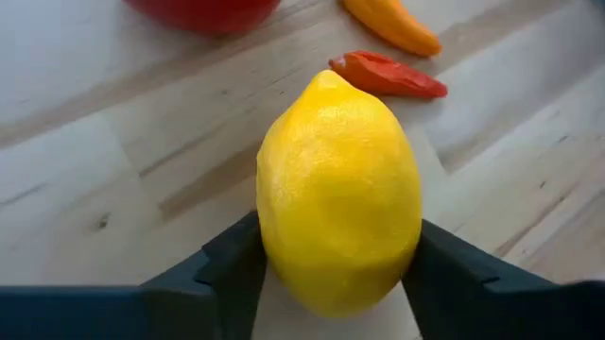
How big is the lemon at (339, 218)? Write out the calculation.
True size ≈ 6.9 cm
Opposite edges: (339, 75), (339, 316)
Size in the image = 316 − 75 = 241 px
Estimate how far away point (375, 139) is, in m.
0.079
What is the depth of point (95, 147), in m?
0.097
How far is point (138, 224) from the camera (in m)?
0.098
